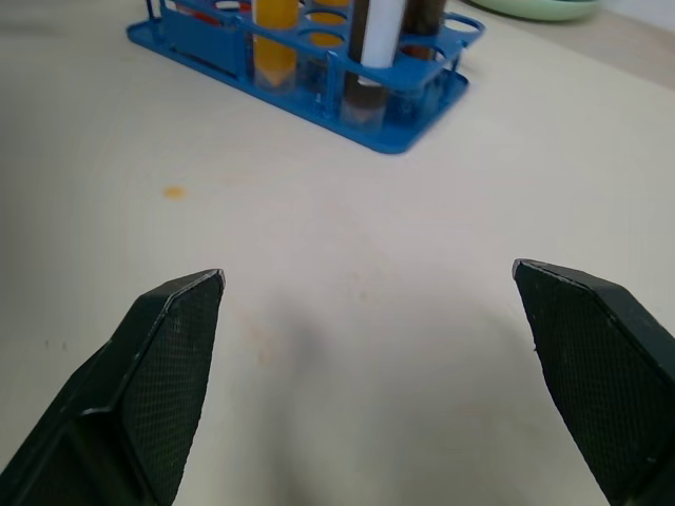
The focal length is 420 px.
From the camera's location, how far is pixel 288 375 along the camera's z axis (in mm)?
146

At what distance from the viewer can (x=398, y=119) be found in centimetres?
27.6

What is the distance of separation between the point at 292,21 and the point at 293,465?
257 millimetres

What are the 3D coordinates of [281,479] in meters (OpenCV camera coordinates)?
(-0.015, 0.068, 0.123)

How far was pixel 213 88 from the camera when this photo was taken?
0.294 meters

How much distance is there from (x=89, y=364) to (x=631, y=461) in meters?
0.084

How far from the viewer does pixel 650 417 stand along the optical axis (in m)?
0.060

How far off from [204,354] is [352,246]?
0.393 ft

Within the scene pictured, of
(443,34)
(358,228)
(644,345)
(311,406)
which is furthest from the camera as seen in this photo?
(443,34)

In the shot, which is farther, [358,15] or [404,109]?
[404,109]

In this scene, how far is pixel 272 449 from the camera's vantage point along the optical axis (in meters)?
0.128

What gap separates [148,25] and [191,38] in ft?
0.245

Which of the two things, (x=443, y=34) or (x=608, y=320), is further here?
(x=443, y=34)

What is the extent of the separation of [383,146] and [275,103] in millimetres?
82

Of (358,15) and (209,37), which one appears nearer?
(358,15)

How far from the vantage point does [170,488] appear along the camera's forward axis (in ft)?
0.227

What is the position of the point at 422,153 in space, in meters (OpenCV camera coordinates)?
(0.057, -0.062, 0.262)

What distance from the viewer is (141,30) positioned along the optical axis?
0.334m

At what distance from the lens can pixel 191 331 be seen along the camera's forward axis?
8.0 centimetres

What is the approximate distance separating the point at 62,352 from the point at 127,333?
0.109 m

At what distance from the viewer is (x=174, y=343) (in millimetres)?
72

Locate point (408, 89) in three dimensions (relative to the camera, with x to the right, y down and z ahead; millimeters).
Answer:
(43, -93, 235)

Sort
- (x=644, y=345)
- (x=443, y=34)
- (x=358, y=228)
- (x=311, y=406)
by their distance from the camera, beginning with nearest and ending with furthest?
(x=644, y=345) < (x=311, y=406) < (x=358, y=228) < (x=443, y=34)
